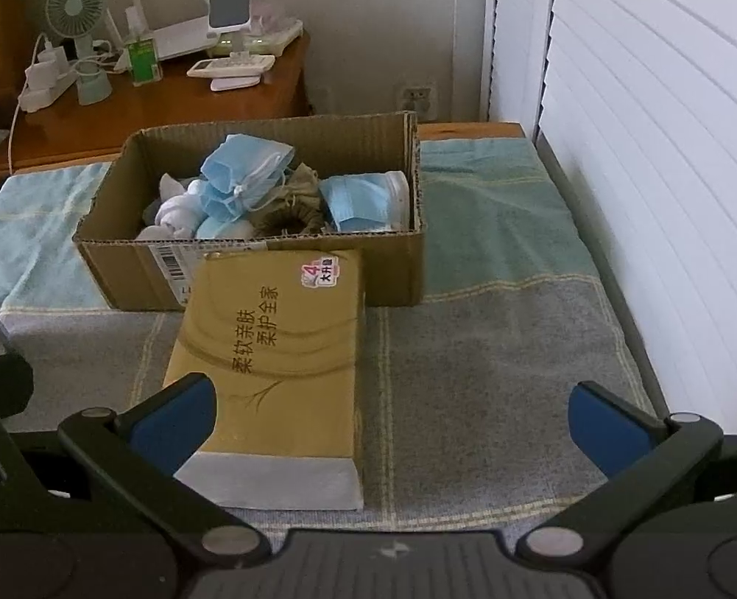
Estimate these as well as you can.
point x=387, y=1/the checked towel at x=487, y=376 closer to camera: The checked towel at x=487, y=376
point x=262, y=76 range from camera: 0.759 meters
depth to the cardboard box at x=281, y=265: 0.296 meters
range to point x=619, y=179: 0.347 meters
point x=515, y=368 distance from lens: 0.302 meters
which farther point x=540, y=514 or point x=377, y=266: Point x=377, y=266
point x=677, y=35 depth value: 0.239 meters
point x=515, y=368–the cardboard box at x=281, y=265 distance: 0.142 meters
